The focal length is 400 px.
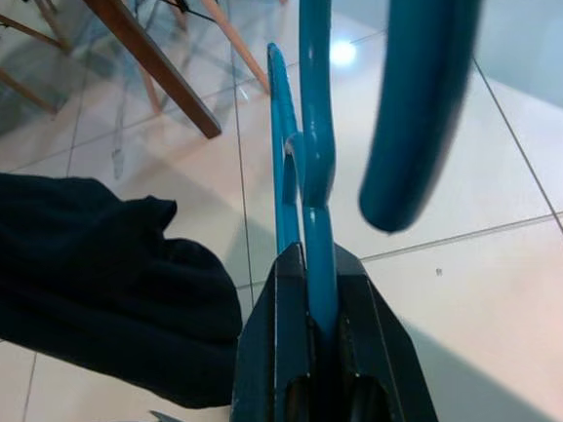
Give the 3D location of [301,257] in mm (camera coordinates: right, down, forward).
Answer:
(4, 10, 83)

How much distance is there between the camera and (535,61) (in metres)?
0.844

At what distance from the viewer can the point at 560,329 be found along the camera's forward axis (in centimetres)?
65.0

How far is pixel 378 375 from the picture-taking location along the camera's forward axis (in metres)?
0.063

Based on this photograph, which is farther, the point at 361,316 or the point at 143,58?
the point at 143,58

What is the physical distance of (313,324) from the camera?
0.235ft

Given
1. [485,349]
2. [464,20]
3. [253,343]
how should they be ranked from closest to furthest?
[464,20] → [253,343] → [485,349]

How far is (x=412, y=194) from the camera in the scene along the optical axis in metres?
0.061

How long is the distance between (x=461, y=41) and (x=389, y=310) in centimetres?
4.8

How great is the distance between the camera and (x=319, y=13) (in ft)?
0.263

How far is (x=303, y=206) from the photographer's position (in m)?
0.080

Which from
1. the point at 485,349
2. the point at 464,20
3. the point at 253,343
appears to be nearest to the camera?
the point at 464,20

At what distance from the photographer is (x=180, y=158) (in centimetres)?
111.4

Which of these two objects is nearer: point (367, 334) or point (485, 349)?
point (367, 334)

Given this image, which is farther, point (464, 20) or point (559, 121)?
point (559, 121)

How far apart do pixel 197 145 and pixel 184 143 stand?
0.048 metres

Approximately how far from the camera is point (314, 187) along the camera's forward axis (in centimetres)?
7.6

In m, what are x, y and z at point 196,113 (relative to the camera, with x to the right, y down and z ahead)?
(-0.221, -0.253, 1.016)

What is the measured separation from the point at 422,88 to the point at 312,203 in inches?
1.32

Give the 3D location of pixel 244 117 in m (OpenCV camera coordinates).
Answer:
(-0.104, -0.258, 1.085)

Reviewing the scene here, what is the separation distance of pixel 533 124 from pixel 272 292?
0.906m

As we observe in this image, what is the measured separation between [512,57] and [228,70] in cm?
74.6

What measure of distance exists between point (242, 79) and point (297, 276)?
1149 millimetres
